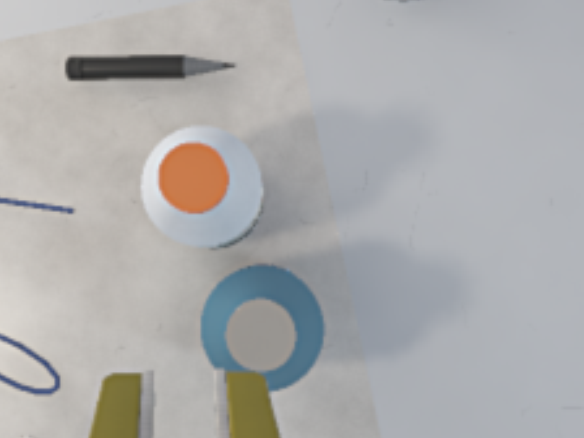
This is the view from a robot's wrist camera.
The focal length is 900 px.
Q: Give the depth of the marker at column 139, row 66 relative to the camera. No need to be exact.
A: roughly 0.52 meters
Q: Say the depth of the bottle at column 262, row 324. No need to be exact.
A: roughly 0.39 meters
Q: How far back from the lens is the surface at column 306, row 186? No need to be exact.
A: roughly 0.53 meters
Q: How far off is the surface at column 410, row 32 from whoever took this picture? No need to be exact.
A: roughly 0.54 meters
